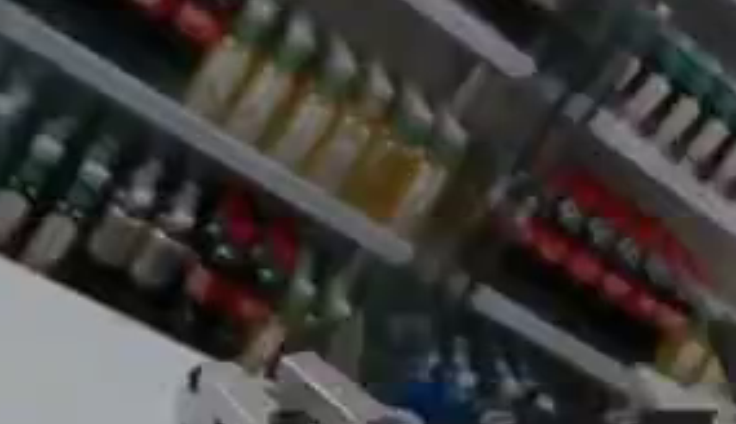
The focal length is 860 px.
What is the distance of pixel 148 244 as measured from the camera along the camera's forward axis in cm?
133.7

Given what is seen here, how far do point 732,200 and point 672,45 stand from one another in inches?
13.15

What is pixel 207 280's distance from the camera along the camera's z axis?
1367 mm

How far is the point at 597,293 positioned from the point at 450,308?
1.127 feet

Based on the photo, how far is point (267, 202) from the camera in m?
1.497

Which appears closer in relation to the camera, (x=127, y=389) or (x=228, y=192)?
(x=127, y=389)

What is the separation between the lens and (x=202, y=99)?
129.8cm

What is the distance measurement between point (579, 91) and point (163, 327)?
2.364 ft

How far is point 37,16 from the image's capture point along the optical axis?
3.961ft

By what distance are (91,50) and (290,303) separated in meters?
0.484

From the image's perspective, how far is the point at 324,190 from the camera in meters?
1.368

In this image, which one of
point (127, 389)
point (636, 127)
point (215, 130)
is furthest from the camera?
point (636, 127)

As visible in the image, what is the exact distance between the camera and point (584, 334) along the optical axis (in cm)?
150.5

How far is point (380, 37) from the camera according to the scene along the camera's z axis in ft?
5.415

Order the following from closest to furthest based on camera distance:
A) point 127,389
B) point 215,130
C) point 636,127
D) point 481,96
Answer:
point 127,389 < point 215,130 < point 636,127 < point 481,96

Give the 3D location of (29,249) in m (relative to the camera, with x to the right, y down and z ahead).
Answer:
(-0.482, 0.050, 1.328)

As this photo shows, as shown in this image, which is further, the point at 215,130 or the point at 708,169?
the point at 708,169

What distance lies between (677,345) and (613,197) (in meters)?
0.300

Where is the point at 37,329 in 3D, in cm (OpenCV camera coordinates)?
(-17.8, 6.3, 50.7)

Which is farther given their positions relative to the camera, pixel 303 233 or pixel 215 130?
pixel 303 233

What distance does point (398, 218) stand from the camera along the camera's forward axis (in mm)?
1397

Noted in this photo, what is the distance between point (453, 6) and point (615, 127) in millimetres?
349

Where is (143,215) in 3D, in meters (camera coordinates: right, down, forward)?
(-0.329, 0.002, 1.343)
